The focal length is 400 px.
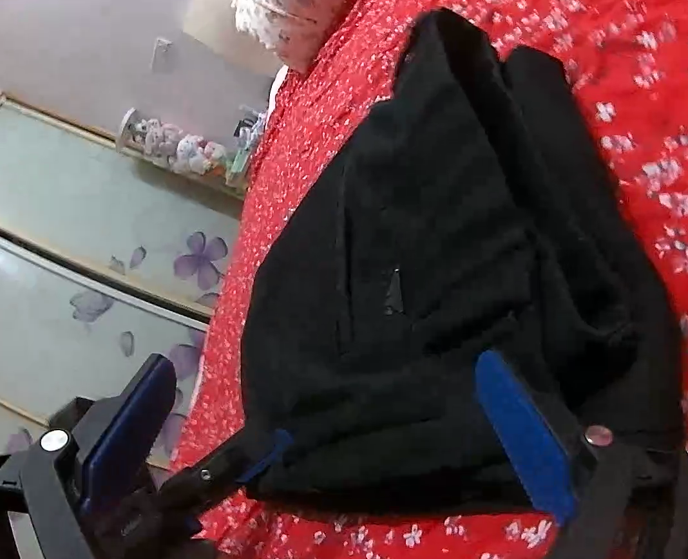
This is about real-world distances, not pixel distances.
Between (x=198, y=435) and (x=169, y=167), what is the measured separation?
181.3 cm

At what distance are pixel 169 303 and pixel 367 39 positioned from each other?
5.541 feet

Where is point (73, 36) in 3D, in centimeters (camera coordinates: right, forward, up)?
(-148.5, 150.5, 130.3)

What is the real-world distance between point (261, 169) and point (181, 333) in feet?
3.60

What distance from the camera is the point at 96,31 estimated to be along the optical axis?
150.8 cm

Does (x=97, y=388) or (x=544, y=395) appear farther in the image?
(x=97, y=388)

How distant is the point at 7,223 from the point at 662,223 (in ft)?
7.70

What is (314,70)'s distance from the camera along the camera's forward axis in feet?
2.94

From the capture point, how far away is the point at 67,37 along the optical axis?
59.08 inches

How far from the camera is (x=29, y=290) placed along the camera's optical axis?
1488 mm

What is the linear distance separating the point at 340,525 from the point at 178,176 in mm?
2403

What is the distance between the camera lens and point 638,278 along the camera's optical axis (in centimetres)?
9.5

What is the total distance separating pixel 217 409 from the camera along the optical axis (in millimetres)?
572

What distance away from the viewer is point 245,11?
95.3 centimetres

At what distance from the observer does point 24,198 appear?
63.87 inches

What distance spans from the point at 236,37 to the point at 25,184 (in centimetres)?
142.6

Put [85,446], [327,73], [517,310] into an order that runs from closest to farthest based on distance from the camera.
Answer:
[85,446] < [517,310] < [327,73]

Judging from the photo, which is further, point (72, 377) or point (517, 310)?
point (72, 377)

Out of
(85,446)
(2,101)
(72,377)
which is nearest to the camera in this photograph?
(85,446)

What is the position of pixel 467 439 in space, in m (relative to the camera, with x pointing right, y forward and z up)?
(0.039, 0.117, -0.052)

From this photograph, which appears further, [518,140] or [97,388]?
[97,388]

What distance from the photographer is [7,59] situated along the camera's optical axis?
1.52 m

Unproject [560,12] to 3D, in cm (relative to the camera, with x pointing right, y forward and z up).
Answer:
(12.4, 16.1, 14.4)
